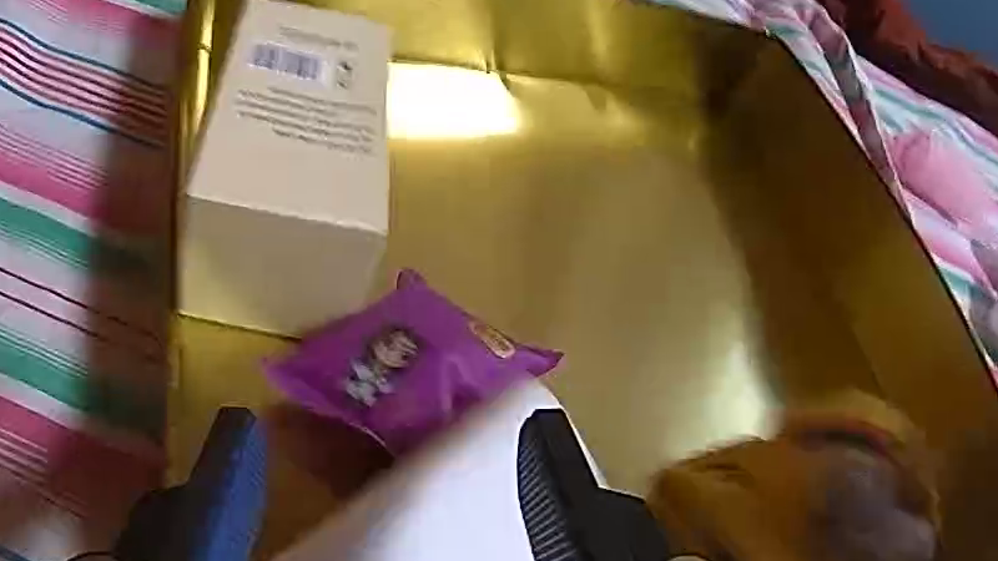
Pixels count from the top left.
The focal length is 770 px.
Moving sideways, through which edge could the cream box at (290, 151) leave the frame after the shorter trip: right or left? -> left
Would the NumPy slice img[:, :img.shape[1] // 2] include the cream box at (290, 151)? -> yes
